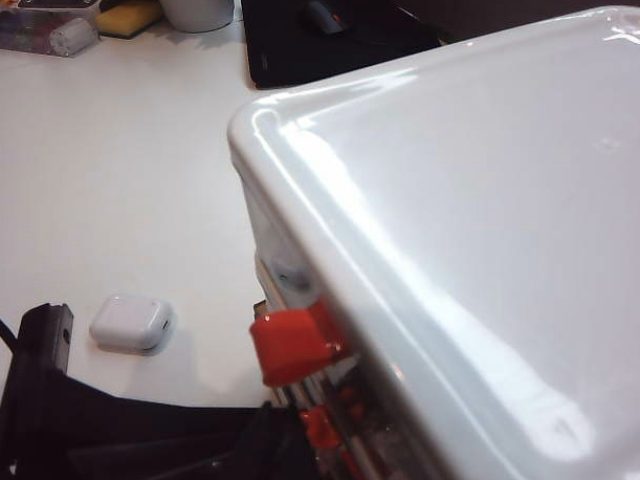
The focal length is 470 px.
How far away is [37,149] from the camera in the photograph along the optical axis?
596mm

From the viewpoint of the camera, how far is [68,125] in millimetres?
633

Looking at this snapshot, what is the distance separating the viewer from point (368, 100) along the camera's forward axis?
14.1 centimetres

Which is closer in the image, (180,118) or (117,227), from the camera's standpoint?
(117,227)

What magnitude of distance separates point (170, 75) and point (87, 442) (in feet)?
2.241

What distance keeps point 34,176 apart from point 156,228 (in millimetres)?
193

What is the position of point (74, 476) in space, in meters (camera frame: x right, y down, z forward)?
(-0.071, 0.068, 0.139)

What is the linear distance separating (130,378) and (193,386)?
49mm

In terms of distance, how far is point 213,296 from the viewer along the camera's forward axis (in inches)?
16.13

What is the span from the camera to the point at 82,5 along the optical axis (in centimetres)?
83.5

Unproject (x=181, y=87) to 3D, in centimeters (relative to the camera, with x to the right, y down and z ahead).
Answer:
(-20.2, -22.2, 69.8)

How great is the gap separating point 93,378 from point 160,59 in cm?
58.0

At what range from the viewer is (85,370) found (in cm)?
36.3

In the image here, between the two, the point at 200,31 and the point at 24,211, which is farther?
the point at 200,31

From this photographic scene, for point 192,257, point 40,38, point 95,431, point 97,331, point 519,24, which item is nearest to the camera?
point 95,431

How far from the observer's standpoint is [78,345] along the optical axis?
15.00 inches

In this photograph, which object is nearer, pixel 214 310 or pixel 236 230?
pixel 214 310

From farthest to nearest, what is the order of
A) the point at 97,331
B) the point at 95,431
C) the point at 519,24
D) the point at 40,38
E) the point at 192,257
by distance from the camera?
the point at 40,38, the point at 519,24, the point at 192,257, the point at 97,331, the point at 95,431

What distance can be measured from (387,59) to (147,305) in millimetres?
494

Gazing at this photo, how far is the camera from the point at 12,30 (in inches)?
31.96

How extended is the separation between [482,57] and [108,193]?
46.4 cm

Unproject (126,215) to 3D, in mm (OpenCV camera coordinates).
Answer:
(-200, -25, 495)

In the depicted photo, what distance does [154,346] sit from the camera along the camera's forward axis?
0.376 metres
